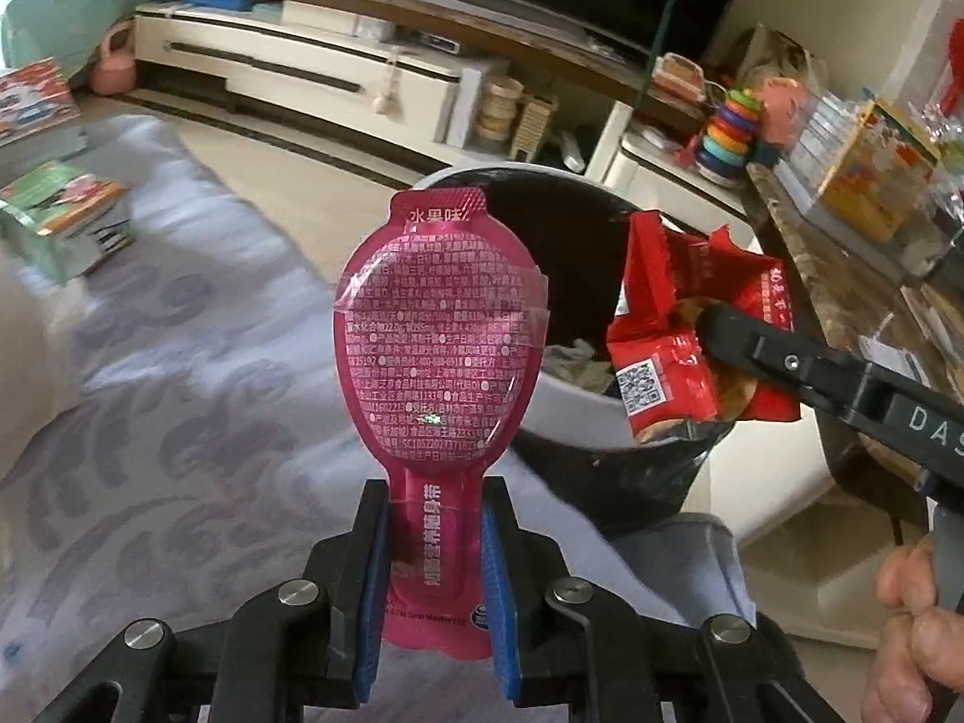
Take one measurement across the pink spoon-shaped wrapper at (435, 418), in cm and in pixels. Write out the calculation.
Actual size ≈ 3.3 cm
Opposite edges: (344, 402), (515, 432)
Size in pixels = sqrt((515 - 344)^2 + (432 - 402)^2) = 174 px
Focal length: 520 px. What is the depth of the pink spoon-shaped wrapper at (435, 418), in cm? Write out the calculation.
Depth = focal length * actual size / size in pixels = 520 * 3.3 / 174 = 9.9 cm
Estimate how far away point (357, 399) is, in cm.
9.8
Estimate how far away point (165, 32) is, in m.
1.136
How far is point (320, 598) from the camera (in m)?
0.075
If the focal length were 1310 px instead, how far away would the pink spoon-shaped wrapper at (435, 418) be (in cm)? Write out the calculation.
Depth = focal length * actual size / size in pixels = 1310 * 3.3 / 174 = 24.8 cm
